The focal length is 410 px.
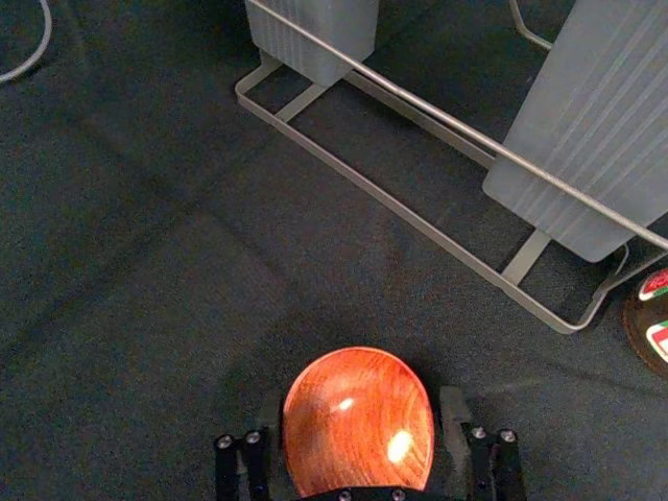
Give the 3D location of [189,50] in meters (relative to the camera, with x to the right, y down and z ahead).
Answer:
(-0.101, -0.141, 0.286)

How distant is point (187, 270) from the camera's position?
22.0cm

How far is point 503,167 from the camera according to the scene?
168 mm

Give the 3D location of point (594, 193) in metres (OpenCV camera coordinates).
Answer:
(0.093, -0.021, 0.145)

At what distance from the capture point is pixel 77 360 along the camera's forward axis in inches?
7.90

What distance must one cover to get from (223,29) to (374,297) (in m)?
0.225

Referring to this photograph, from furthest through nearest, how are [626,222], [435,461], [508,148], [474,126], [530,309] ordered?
[474,126] → [530,309] → [435,461] → [508,148] → [626,222]

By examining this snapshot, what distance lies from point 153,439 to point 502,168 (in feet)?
0.640

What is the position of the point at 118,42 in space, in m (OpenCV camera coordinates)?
(-0.153, -0.149, 0.289)

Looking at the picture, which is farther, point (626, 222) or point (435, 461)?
point (435, 461)

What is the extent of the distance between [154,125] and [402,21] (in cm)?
19.5

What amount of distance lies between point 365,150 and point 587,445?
19.1 cm

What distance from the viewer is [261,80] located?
0.272 metres

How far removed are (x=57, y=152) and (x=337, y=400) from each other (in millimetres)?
227

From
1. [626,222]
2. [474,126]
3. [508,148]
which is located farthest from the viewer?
[474,126]

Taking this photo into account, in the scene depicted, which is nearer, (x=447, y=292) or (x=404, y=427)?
(x=404, y=427)

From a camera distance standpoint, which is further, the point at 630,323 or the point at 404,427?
the point at 630,323

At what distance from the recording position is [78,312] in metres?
0.211

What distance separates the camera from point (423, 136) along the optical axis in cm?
25.7

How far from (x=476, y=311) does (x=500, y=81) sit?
0.166 metres

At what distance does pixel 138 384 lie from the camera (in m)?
0.197

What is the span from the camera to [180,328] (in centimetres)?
20.8

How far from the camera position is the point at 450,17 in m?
0.309
